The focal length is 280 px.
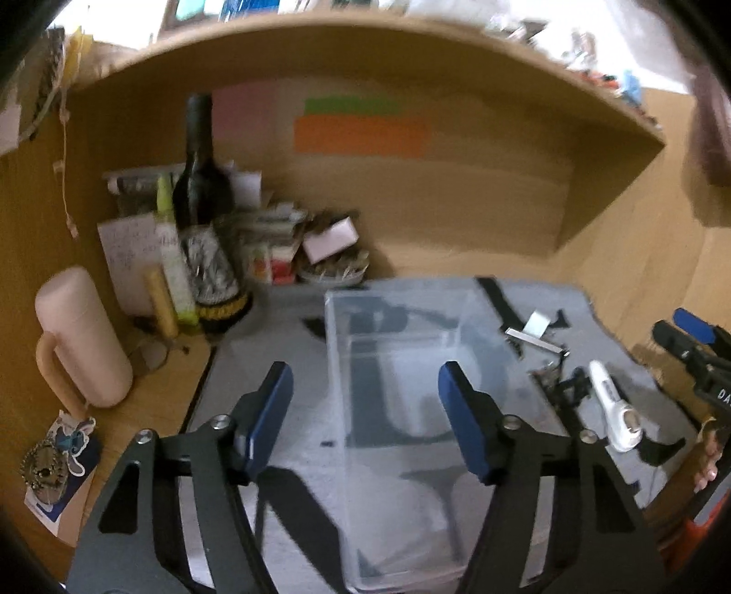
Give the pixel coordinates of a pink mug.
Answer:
(80,338)

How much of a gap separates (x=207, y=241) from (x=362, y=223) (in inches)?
10.52

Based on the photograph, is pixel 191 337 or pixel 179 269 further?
pixel 191 337

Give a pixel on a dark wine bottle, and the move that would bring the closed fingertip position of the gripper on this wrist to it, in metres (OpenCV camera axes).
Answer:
(203, 220), offset (-0.160, -0.109, 0.107)

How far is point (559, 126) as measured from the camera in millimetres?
363

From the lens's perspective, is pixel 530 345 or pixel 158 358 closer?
pixel 158 358

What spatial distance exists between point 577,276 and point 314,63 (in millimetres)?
577

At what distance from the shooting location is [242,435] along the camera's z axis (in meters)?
0.07

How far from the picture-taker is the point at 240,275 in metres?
0.30

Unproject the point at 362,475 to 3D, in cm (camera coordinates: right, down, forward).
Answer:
(-0.3, 14.6, 19.5)

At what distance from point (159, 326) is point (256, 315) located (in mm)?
158

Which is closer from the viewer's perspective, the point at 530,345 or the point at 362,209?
the point at 530,345

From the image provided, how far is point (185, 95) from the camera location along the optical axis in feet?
0.96

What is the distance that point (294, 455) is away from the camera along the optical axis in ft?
0.67

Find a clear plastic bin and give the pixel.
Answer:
[402,411]

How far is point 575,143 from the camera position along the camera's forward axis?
37.8cm

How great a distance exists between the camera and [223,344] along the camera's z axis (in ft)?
0.93

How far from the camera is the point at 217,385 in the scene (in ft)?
0.84

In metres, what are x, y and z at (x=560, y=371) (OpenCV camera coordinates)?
(0.254, 0.099, 0.293)

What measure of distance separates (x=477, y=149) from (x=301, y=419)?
46.4 cm
